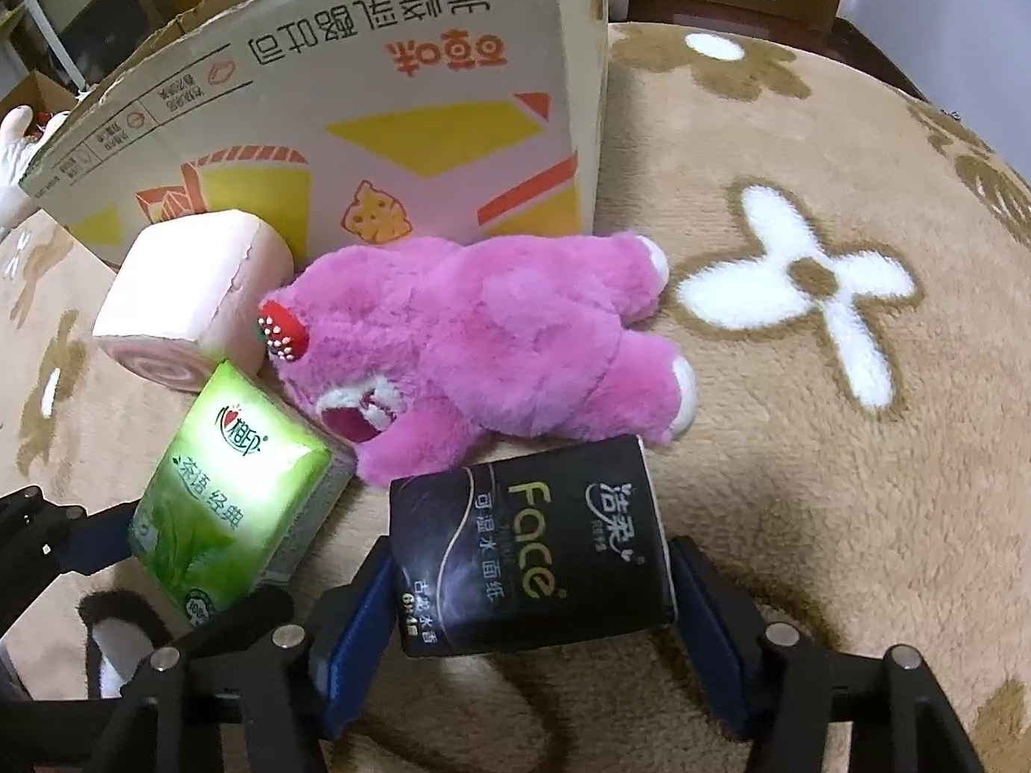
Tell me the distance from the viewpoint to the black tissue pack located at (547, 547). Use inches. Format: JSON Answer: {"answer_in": 3.8}
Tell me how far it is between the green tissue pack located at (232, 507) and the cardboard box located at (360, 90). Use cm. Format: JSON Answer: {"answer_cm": 10.8}
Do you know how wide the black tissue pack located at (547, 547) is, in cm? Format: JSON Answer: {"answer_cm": 4.3}
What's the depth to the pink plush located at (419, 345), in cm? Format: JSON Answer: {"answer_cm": 10.5}
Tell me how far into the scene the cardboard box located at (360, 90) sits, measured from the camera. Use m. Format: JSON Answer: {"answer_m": 0.079}
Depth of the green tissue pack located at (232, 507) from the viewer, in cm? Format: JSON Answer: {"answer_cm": 10.1}
